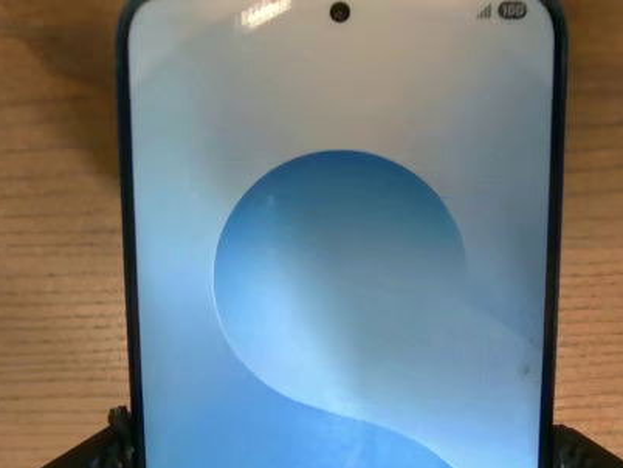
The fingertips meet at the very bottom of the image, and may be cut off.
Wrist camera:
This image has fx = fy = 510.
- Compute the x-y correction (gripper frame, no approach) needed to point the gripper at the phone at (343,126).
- 0.1 centimetres to the right, 6.0 centimetres up
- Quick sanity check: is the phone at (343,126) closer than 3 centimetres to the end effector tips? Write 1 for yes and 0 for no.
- 0
